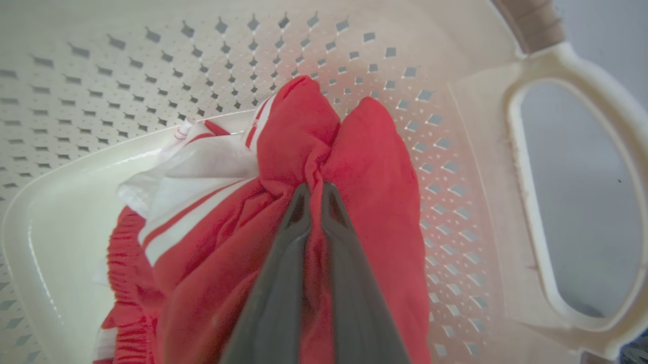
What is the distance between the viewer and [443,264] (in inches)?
6.79

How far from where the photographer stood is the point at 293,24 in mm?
110

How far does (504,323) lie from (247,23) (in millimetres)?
198

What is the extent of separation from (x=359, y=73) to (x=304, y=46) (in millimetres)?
40

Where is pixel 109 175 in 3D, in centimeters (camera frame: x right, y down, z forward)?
(-16.0, -0.1, 18.6)

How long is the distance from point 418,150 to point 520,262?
0.265 ft

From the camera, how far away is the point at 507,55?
9.5 centimetres

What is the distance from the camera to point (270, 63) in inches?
5.42

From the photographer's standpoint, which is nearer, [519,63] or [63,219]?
[519,63]

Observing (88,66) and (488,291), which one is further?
(488,291)

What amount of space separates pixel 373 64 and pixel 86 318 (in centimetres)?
26.7

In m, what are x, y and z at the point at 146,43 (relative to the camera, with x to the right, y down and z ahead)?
(-0.073, -0.056, 0.102)

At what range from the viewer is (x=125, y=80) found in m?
0.12

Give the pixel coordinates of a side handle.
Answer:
(582, 166)

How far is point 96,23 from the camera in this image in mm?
83

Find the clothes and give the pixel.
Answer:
(364, 166)

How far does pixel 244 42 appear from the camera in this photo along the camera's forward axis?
0.12m

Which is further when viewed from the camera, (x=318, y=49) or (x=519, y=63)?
(x=318, y=49)

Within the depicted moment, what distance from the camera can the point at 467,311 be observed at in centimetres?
15.5
